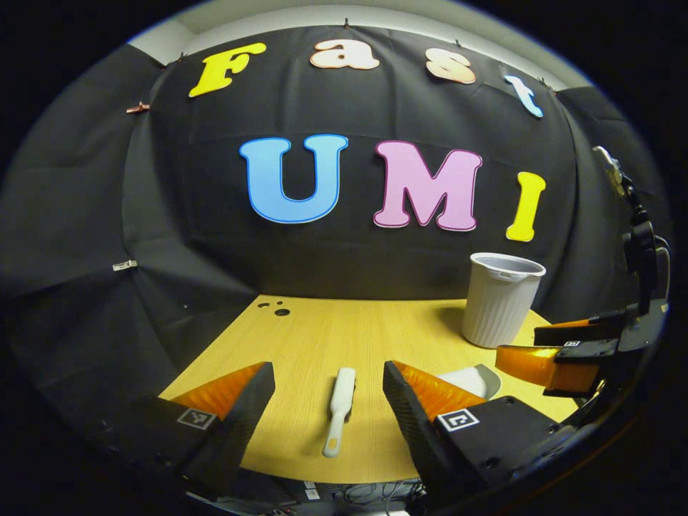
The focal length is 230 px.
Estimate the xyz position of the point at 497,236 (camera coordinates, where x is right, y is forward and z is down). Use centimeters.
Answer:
(55.0, 68.8, -9.1)

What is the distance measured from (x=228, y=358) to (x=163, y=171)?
2.371ft

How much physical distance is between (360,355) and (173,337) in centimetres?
64.8

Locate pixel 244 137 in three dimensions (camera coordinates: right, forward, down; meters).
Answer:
(-0.299, 0.571, -0.427)

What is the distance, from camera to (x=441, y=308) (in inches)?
29.23

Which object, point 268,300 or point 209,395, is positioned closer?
point 209,395

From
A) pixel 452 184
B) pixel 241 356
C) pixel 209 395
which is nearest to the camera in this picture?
pixel 209 395

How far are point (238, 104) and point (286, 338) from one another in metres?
0.835

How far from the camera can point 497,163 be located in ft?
1.921

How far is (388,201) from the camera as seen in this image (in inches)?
26.40

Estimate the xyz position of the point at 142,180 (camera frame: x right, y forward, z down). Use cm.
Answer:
(-63.9, 48.4, -29.6)

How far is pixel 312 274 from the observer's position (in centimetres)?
76.5

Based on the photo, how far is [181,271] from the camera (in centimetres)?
64.0

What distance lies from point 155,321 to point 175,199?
0.487 metres

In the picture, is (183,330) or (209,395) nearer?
(209,395)

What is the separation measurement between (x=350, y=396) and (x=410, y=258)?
20.94 inches

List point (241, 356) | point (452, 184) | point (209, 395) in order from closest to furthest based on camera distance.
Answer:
point (209, 395) < point (241, 356) < point (452, 184)

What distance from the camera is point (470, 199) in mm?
648

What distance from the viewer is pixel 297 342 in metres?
0.548

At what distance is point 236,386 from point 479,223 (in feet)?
2.667

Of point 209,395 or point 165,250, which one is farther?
point 165,250

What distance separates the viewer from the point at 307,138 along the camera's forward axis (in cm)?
58.6

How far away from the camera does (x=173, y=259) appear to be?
0.622 m
